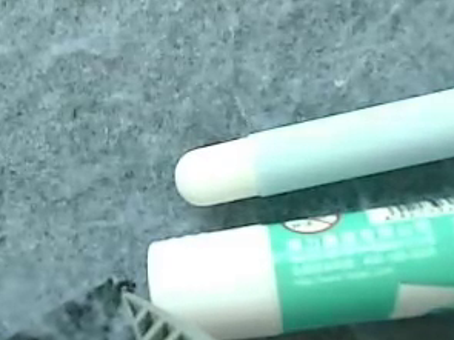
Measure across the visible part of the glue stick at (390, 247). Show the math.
True span ≈ 1.8 cm
Opposite edges: (385, 207), (400, 317)
Span in the image = √((400 − 385)² + (317 − 207)²) = 111 px
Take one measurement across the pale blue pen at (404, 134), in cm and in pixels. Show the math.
True span ≈ 1.2 cm
Opposite edges: (398, 101), (411, 165)
Span in the image = √((411 − 398)² + (165 − 101)²) = 65 px
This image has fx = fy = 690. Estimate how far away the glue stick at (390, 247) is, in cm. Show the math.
Depth = focal length × true span / span in the image = 690 × 1.8 / 111 = 11.2 cm
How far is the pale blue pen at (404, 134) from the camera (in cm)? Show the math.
Depth = focal length × true span / span in the image = 690 × 1.2 / 65 = 12.7 cm
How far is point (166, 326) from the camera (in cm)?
11.8
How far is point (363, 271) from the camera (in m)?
0.114
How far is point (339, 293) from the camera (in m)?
0.115
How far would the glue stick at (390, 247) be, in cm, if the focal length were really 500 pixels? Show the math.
Depth = focal length × true span / span in the image = 500 × 1.8 / 111 = 8.1 cm
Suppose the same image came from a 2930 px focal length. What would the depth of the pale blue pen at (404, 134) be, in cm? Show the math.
Depth = focal length × true span / span in the image = 2930 × 1.2 / 65 = 54.1 cm
